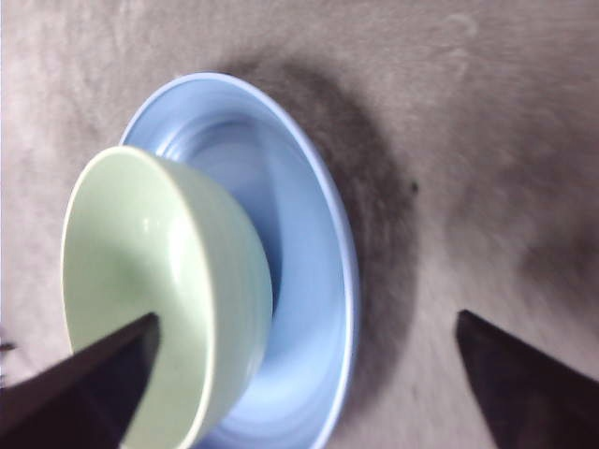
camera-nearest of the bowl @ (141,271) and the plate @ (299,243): The plate
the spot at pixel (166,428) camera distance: 19.0 cm
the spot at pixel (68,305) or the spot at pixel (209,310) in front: The spot at pixel (209,310)
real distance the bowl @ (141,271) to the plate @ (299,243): 11.2 cm
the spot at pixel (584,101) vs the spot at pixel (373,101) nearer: The spot at pixel (584,101)
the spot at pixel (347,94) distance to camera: 18.4 cm
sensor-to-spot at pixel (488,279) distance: 14.8 cm
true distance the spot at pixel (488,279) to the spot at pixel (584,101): 6.4 cm
